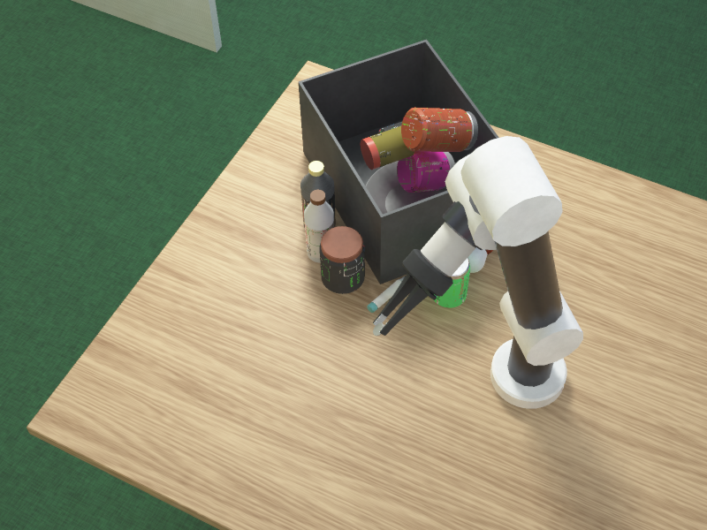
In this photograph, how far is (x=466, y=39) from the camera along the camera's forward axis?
12.455ft

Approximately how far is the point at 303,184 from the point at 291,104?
1.274 ft

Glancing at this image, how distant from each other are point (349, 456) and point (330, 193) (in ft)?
1.766

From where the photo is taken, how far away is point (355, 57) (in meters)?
3.746

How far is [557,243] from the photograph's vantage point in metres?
2.202

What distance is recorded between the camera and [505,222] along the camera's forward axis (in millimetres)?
1463

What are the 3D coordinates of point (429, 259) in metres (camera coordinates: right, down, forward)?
(0.119, -0.009, 1.644)

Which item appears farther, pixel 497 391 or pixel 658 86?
pixel 658 86

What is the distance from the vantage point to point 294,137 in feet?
7.833

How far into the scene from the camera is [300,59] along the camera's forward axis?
3743mm

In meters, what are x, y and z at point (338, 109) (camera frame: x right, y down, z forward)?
(-0.034, -0.341, 2.290)

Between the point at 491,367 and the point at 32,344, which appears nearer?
the point at 491,367

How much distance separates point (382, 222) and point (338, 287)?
0.654 ft

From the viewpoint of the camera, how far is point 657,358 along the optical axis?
6.676ft

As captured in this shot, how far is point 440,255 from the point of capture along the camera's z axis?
1638 millimetres

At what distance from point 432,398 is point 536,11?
7.536 ft

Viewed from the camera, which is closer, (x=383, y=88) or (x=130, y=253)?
(x=383, y=88)
